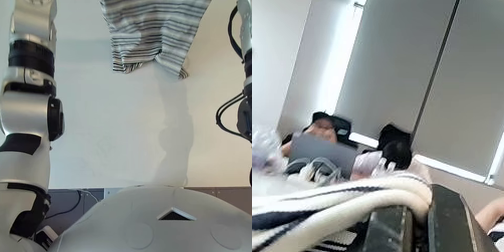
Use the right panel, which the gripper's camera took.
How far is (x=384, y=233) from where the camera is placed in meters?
0.07

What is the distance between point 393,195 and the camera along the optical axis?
7.4 centimetres

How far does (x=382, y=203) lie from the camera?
7.4 cm

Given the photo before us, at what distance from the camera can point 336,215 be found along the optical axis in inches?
2.95

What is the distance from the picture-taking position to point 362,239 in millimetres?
66

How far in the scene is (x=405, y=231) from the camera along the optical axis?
66mm

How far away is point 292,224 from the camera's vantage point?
0.08m

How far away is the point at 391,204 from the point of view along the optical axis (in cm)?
7.4

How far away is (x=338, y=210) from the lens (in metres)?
0.07
